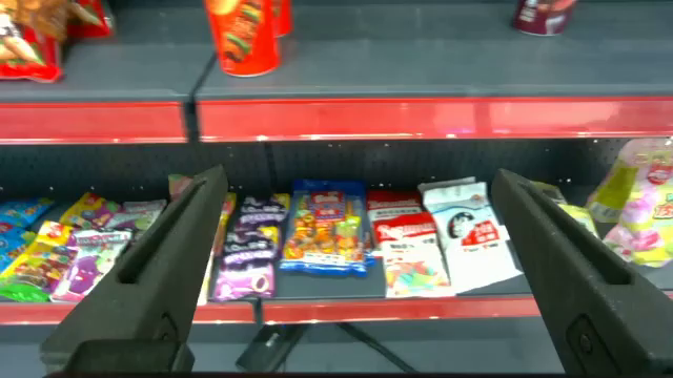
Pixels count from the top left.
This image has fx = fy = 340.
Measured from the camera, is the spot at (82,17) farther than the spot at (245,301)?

No

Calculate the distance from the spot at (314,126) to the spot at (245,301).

Roughly 41.1 cm

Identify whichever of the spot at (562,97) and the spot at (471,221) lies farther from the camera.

The spot at (471,221)

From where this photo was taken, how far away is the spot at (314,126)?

Roughly 33.8 cm

